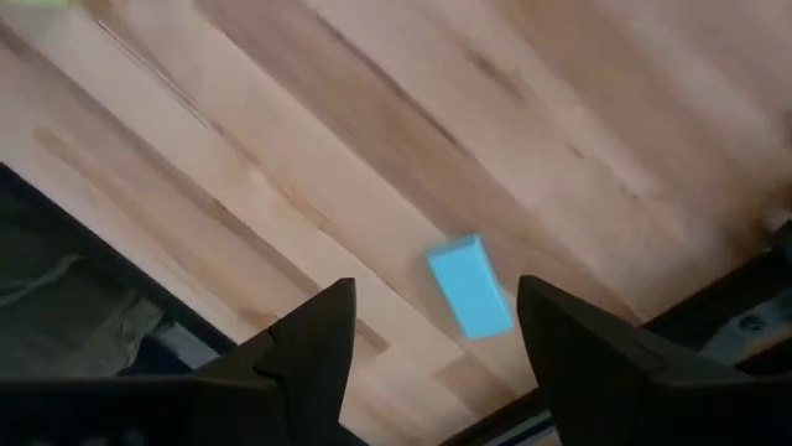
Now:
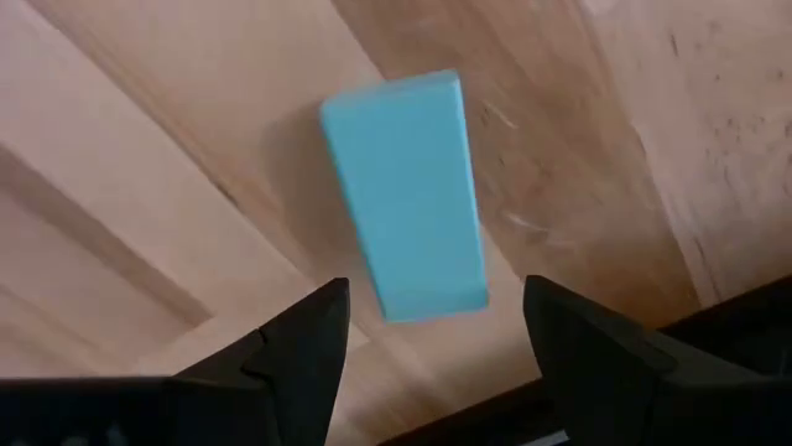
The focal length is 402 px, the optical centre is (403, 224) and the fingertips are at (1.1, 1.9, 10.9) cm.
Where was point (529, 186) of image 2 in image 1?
[522, 269]
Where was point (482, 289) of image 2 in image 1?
[508, 322]
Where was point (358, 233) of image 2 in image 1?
[447, 298]
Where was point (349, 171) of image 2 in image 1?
[440, 276]
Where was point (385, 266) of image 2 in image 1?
[461, 311]
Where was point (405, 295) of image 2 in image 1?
[473, 324]
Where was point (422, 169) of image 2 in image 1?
[469, 272]
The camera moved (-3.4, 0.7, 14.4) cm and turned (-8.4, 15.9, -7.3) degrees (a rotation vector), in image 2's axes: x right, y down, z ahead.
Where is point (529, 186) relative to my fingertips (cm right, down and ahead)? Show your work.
Match in image 1: (522, 269)
Lens distortion: small
Without the rotation = (522, 269) rotated by (8.4, -15.9, 7.3) degrees = (404, 216)
Disparity in x = 404 - 529 = -125 px
Pixels from centre = 404 - 403 = 1 px
Depth = (focal length * move right - pixels from centre * move ahead) / disparity = (402 * (-3.4) - 1 * 14.4) / (-125) = (-1366.8 - 14.4) / (-125) = -1381.2 / (-125) = 11.0 cm
Right of the camera = (x - centre x) * depth / focal length = (529 - 403) * 11.0 / 402 = 3.4 cm
Down from the camera = (y - centre y) * depth / focal length = (186 - 224) * 11.0 / 402 = -1.0 cm
Offset = (right, down, depth) - fingertips = (3.4, -1.0, 11.0) - (1.1, 1.9, 10.9) = (2.3, -2.9, 0.1) cm
Between the fingers? no
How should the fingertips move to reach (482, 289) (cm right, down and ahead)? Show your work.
Match in image 1: (508, 322)
Lens distortion: small
Without the rotation = (508, 322) rotated by (8.4, -15.9, 7.3) degrees = (384, 264)
Disparity in x = 384 - 482 = -98 px
Pixels from centre = 384 - 403 = -19 px
Depth = (focal length * move right - pixels from centre * move ahead) / disparity = (402 * (-3.4) - (-19) * 14.4) / (-98) = (-1366.8 - (-273.6)) / (-98) = -1093.2 / (-98) = 11.2 cm
Right of the camera = (x - centre x) * depth / focal length = (482 - 403) * 11.2 / 402 = 2.2 cm
Down from the camera = (y - centre y) * depth / focal length = (289 - 224) * 11.2 / 402 = 1.8 cm
Offset = (right, down, depth) - fingertips = (2.2, 1.8, 11.2) - (1.1, 1.9, 10.9) = (1.1, -0.1, 0.3) cm
Between the fingers? yes
